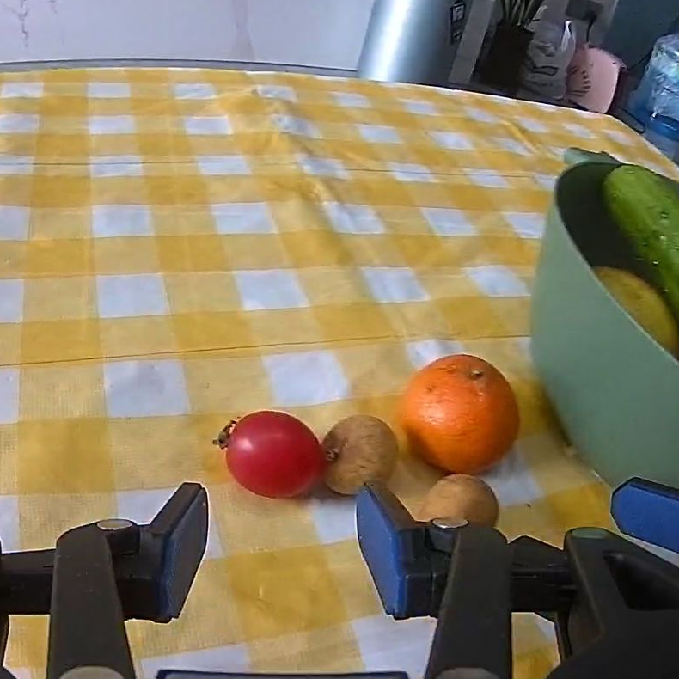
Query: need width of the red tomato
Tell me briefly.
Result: Roughly 2.9 cm.
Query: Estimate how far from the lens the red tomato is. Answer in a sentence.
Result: The red tomato sits about 19.9 cm away.
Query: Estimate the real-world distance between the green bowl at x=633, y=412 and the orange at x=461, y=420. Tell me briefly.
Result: Just about 6.1 cm.
